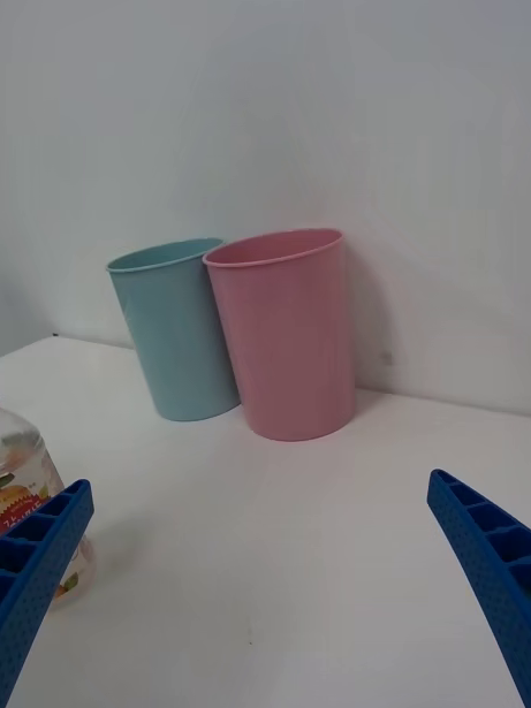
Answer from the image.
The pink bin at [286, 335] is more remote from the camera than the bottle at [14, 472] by 6 inches.
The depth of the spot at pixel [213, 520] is 18 inches.
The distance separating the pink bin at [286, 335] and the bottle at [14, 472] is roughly 11 inches.
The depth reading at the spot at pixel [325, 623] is 13 inches.
